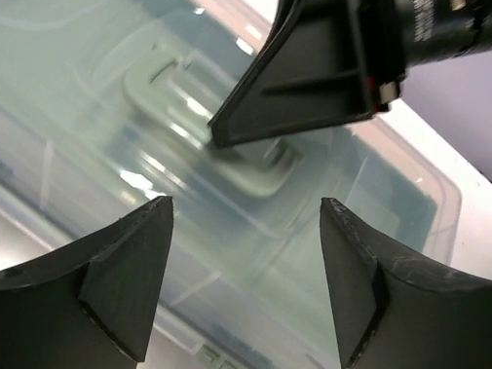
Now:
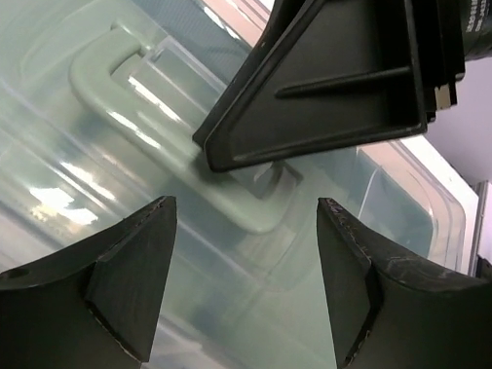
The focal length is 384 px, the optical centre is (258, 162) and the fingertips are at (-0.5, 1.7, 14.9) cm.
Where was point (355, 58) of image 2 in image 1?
[321, 64]
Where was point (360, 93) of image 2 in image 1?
[326, 90]
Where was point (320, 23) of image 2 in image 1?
[294, 39]
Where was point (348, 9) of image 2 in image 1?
[316, 28]
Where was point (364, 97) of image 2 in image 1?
[329, 93]
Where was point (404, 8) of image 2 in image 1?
[352, 27]
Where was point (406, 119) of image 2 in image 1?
[359, 109]
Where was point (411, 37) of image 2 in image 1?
[358, 48]
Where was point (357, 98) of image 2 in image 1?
[323, 94]
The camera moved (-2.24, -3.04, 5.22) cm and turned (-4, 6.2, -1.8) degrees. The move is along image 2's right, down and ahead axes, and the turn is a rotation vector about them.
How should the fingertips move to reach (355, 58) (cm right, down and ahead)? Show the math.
In image 1: (321, 64)
Lens distortion: small
Corrected for the turn = (321, 64) rotated by (4, -6.2, 1.8) degrees = (283, 38)
Parallax in x = 283 - 355 = -72 px
Pixels from centre = 283 - 258 = 25 px
Depth = (focal length · move right - pixels from centre · move ahead) / parallax = (384 · (-2.24) - 25 · 5.22) / (-72) = (-860.16 - 130.5) / (-72) = -990.66 / (-72) = 13.8 cm
Right of the camera = (x - centre x) · depth / focal length = (355 - 258) · 13.8 / 384 = 3.5 cm
Down from the camera = (y - centre y) · depth / focal length = (58 - 162) · 13.8 / 384 = -3.7 cm
From the fingertips = (right, down, depth) - fingertips = (3.5, -3.7, 13.8) - (-0.5, 1.7, 14.9) = (4.0, -5.4, -1.1) cm
Between the fingers? no
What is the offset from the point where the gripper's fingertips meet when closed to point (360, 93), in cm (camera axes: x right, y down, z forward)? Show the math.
In image 1: (326, 90)
Lens distortion: small
Corrected for the turn = (326, 90) rotated by (4, -6.2, 1.8) degrees = (287, 65)
Parallax in x = 287 - 360 = -73 px
Pixels from centre = 287 - 258 = 29 px
Depth = (focal length · move right - pixels from centre · move ahead) / parallax = (384 · (-2.24) - 29 · 5.22) / (-73) = (-860.16 - 151.38) / (-73) = -1011.54 / (-73) = 13.9 cm
Right of the camera = (x - centre x) · depth / focal length = (360 - 258) · 13.9 / 384 = 3.7 cm
Down from the camera = (y - centre y) · depth / focal length = (93 - 162) · 13.9 / 384 = -2.5 cm
From the fingertips = (right, down, depth) - fingertips = (3.7, -2.5, 13.9) - (-0.5, 1.7, 14.9) = (4.2, -4.2, -1.0) cm
Between the fingers? no
